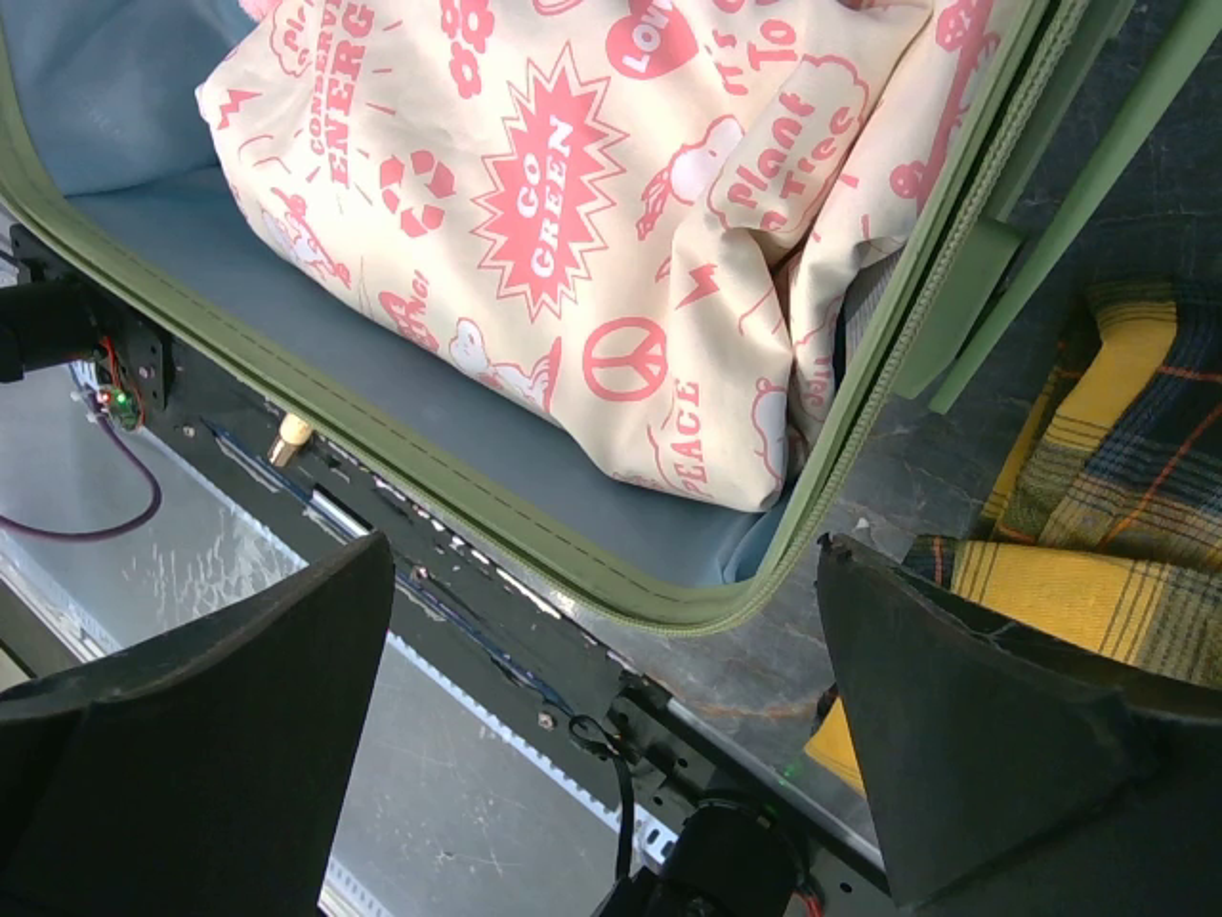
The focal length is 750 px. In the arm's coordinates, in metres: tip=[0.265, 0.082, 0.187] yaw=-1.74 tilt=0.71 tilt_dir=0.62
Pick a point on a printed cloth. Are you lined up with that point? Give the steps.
Printed cloth: at (566, 191)
Spot straight below the gripper: (765, 412)
Error right in the image ≈ -0.071 m
Error up in the image ≈ 0.060 m
Image right, in the arm's axes = (cos(yaw), sin(yaw)) = (cos(-1.74), sin(-1.74)) = (-0.168, -0.986)
Image up, in the arm's axes = (-sin(yaw), cos(yaw)) = (0.986, -0.168)
Move = error right * image right + error up * image up = -0.071 * (-0.168, -0.986) + 0.060 * (0.986, -0.168) = (0.071, 0.060) m
Target = tip + move = (0.265, 0.082) + (0.071, 0.060) = (0.336, 0.142) m
Distance to move = sqrt(0.071^2 + 0.060^2) = 0.093 m
Lined up (within 0.02 m)? 0.093 >= 0.02, so no
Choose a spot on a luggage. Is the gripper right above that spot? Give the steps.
Luggage: at (107, 161)
Spot straight below the gripper: (765, 412)
Error right in the image ≈ -0.351 m
Error up in the image ≈ 0.065 m
Image right, in the arm's axes = (cos(yaw), sin(yaw)) = (cos(-1.74), sin(-1.74)) = (-0.168, -0.986)
Image up, in the arm's axes = (-sin(yaw), cos(yaw)) = (0.986, -0.168)
Move = error right * image right + error up * image up = -0.351 * (-0.168, -0.986) + 0.065 * (0.986, -0.168) = (0.123, 0.335) m
Target = tip + move = (0.265, 0.082) + (0.123, 0.335) = (0.388, 0.417) m
Distance to move = sqrt(0.123^2 + 0.335^2) = 0.357 m
Lined up (within 0.02 m)? 0.357 >= 0.02, so no
